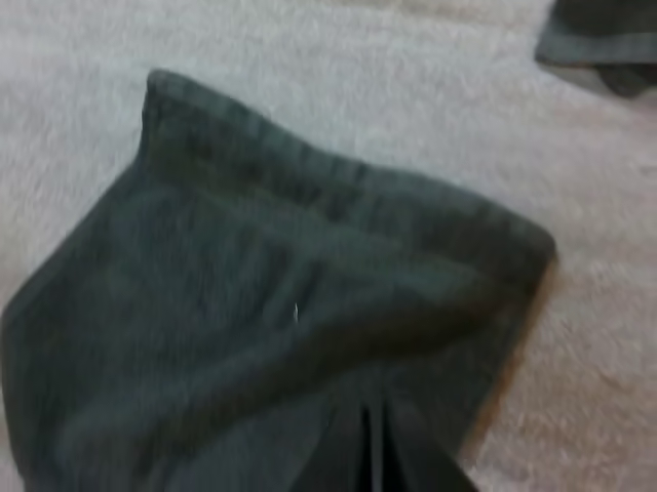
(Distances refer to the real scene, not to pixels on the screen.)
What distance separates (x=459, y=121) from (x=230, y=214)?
0.485 ft

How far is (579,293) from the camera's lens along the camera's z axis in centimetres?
33.7

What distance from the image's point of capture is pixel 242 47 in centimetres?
40.2

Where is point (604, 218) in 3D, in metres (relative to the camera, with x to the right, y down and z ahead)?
(0.147, -0.020, 0.345)

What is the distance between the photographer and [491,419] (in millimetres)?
331

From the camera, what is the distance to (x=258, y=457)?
0.345m

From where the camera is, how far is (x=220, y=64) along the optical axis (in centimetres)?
40.2

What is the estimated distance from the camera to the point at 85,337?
1.243 feet

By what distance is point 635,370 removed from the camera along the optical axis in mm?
325

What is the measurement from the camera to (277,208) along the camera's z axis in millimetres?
381

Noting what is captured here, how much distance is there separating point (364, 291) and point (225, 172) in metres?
0.120

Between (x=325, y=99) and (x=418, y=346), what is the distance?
16.2cm

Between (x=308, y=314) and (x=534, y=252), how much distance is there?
12.9 centimetres

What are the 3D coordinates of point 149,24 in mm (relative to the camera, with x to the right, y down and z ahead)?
(-125, -156, 423)

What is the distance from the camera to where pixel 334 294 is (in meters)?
0.355

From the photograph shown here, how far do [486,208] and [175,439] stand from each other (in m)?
0.218

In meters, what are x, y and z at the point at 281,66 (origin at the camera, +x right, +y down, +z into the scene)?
(-0.034, -0.120, 0.395)

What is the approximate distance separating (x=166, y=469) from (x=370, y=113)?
0.779ft
